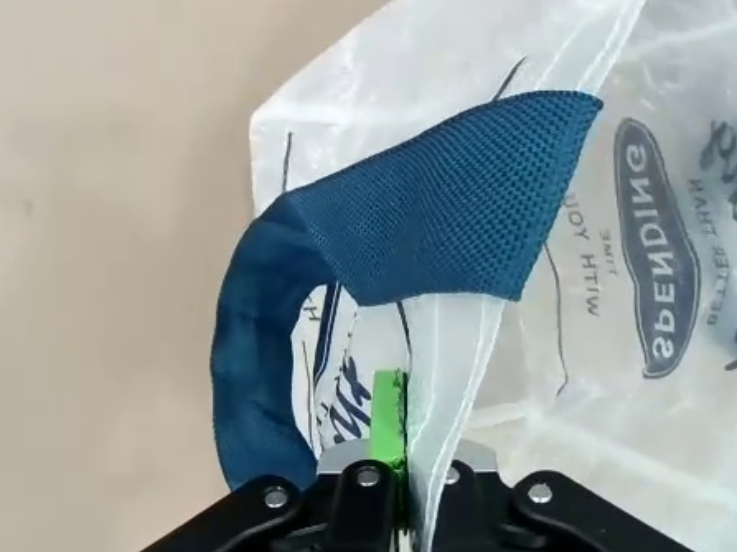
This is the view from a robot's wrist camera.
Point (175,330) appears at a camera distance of 36.1 cm.
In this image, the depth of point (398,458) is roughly 11.9 cm.
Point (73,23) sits 32.4 cm from the camera.
